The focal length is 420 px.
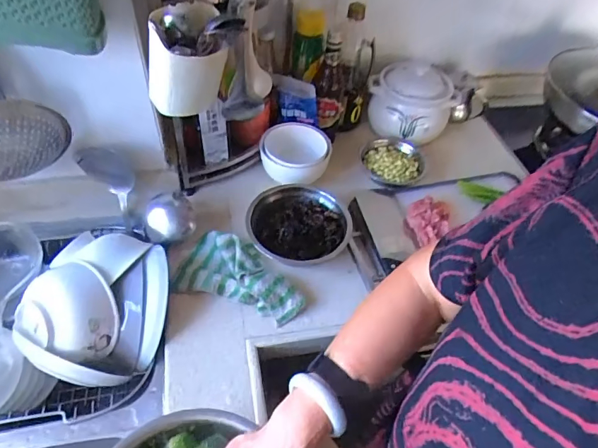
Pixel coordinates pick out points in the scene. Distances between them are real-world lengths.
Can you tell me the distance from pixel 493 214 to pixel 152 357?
1.647 ft

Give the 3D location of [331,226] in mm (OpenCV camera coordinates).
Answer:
(56, 4, 705)

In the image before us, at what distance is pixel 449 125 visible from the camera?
993mm

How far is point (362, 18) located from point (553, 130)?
544mm

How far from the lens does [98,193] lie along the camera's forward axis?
74.3 centimetres

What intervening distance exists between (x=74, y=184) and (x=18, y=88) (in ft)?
0.60

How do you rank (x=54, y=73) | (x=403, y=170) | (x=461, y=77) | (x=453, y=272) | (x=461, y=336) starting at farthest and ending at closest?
(x=461, y=77)
(x=403, y=170)
(x=54, y=73)
(x=453, y=272)
(x=461, y=336)

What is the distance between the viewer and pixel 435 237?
701 mm

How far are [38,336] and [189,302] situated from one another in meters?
0.20

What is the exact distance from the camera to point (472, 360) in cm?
27.3

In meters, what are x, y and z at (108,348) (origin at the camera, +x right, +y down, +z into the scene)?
(-0.264, 0.173, 0.576)

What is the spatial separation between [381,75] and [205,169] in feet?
1.49

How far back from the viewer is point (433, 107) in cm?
88.0

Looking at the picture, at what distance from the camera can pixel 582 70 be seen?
86.9cm

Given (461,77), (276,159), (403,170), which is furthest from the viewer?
(461,77)

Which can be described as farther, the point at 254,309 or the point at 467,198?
the point at 467,198

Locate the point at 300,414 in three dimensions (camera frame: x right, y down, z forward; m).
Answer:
(0.001, 0.184, 0.402)

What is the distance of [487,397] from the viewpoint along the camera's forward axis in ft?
0.84

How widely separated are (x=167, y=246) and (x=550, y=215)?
578 mm

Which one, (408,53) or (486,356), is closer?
(486,356)

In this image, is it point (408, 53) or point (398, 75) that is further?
point (408, 53)

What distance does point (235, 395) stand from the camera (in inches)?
22.07

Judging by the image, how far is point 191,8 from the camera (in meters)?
0.53
